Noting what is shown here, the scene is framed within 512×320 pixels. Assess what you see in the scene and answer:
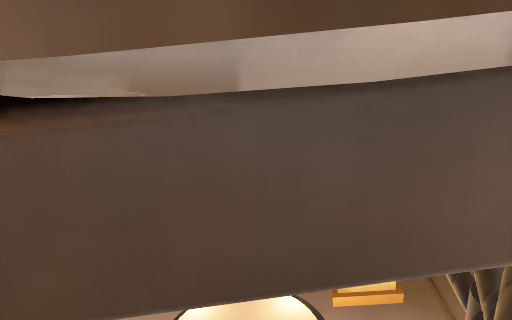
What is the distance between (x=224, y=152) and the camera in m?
0.035

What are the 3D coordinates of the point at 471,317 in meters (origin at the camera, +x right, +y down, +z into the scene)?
(0.065, 0.047, 0.113)

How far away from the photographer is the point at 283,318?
206.4 centimetres

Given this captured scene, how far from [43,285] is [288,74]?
34 mm

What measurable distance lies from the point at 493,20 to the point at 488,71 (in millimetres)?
17

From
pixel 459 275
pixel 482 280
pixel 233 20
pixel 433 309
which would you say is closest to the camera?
pixel 233 20

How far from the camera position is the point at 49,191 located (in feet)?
0.116

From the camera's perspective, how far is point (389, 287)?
3121 mm

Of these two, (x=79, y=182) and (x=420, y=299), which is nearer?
(x=79, y=182)

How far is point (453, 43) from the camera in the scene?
0.92 inches

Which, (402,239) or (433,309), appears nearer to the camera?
(402,239)

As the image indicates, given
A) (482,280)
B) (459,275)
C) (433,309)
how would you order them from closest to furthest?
(482,280), (459,275), (433,309)

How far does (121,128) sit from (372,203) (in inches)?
1.01

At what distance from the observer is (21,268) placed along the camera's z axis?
3.8 cm

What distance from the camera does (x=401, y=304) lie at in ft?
11.795

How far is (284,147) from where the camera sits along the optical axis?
36mm

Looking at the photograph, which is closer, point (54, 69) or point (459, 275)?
point (54, 69)

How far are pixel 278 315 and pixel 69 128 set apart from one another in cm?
223.6

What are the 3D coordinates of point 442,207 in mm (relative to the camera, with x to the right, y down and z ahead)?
(20, 5, 39)

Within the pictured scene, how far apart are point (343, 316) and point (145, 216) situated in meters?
3.887

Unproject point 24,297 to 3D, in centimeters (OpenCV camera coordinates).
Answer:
(-2.5, 1.5, 4.0)

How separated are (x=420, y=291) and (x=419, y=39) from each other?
13.953 ft

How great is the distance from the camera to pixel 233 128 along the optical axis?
0.034 m
